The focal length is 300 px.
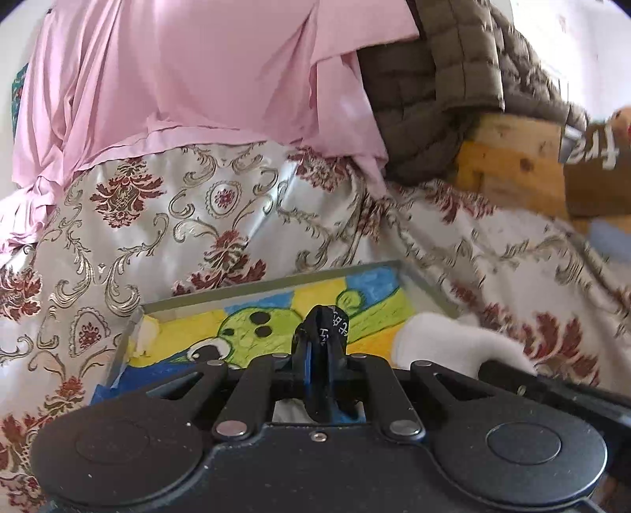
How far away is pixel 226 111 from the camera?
0.711m

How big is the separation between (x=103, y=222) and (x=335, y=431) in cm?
50.2

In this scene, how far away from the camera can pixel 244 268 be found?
0.398 metres

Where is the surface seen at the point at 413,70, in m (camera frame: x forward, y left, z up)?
(0.505, -0.204, 0.436)

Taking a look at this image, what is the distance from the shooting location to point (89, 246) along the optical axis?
0.356m

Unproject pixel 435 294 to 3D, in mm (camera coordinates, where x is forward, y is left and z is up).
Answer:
(325, -135, -25)

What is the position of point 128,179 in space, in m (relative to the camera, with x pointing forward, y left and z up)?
(0.452, 0.359, 0.176)

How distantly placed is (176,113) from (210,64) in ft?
0.573

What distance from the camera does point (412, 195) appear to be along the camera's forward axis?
21.96 inches

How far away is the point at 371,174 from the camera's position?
21.92 inches

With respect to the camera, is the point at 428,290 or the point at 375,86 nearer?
the point at 428,290

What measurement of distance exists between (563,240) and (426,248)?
0.697 feet

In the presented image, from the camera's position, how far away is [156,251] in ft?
1.256

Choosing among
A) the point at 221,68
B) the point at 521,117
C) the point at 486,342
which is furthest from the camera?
the point at 221,68

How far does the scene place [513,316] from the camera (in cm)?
26.4

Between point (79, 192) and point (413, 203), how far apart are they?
67.4cm

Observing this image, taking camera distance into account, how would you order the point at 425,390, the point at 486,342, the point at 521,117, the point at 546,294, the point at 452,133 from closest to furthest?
the point at 425,390 → the point at 486,342 → the point at 546,294 → the point at 521,117 → the point at 452,133

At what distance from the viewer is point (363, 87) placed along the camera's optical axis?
0.563 meters

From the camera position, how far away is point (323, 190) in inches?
19.42

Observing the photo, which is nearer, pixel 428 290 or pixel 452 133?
pixel 428 290

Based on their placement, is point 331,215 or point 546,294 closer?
point 546,294

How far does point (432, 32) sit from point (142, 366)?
29.70 inches

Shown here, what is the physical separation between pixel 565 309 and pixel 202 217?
506mm
